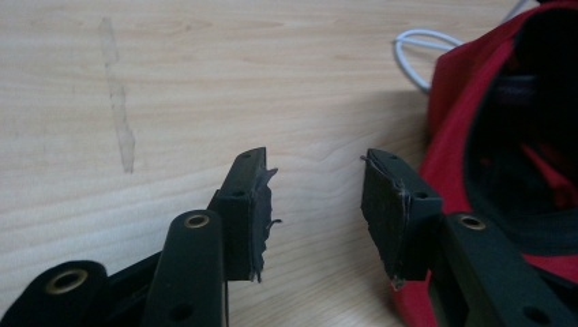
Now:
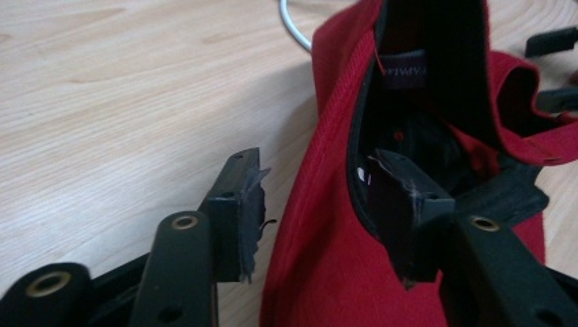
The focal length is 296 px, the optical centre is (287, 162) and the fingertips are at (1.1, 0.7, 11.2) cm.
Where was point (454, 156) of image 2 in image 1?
[538, 187]
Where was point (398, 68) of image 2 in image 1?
[509, 89]
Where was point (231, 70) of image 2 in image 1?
[353, 80]
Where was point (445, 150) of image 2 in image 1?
[528, 181]
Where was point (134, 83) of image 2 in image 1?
[284, 71]
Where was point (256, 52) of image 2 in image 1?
[374, 73]
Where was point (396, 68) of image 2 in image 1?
[506, 88]
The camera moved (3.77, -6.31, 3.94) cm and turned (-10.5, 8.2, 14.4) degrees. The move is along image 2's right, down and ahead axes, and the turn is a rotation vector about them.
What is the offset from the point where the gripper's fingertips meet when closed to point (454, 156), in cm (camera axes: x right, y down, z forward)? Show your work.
Same point in image 1: (538, 187)
Lens distortion: small
With the camera's turn undone = (538, 187) rotated by (10.5, -8.2, -14.4) degrees = (469, 80)
Shift in y = 80 - 156 = -76 px
Pixels from centre = 80 - 162 = -82 px
Depth = (focal length * move down - pixels from centre * move ahead) / shift = (296 * (-6.31) - (-82) * 3.94) / (-76) = (-1867.76 - (-323.08)) / (-76) = -1544.68 / (-76) = 20.3 cm
Right of the camera = (x - centre x) * depth / focal length = (454 - 287) * 20.3 / 296 = 11.5 cm
Down from the camera = (y - centre y) * depth / focal length = (156 - 162) * 20.3 / 296 = -0.4 cm
Offset = (right, down, depth) - fingertips = (11.5, -0.4, 20.3) - (1.1, 0.7, 11.2) = (10.4, -1.1, 9.1) cm
Is that point where the fingertips would close? no
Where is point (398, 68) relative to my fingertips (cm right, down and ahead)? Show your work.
Same point in image 1: (509, 89)
Lens distortion: small
With the camera's turn undone = (509, 89) rotated by (10.5, -8.2, -14.4) degrees = (433, -11)
Shift in y = -11 - 68 = -79 px
Pixels from centre = -11 - 162 = -173 px
Depth = (focal length * move down - pixels from centre * move ahead) / shift = (296 * (-6.31) - (-173) * 3.94) / (-79) = (-1867.76 - (-681.62)) / (-79) = -1186.14 / (-79) = 15.0 cm
Right of the camera = (x - centre x) * depth / focal length = (398 - 287) * 15.0 / 296 = 5.6 cm
Down from the camera = (y - centre y) * depth / focal length = (68 - 162) * 15.0 / 296 = -4.8 cm
Offset = (right, down, depth) - fingertips = (5.6, -4.8, 15.0) - (1.1, 0.7, 11.2) = (4.5, -5.5, 3.8) cm
Is that point where the fingertips would close? no
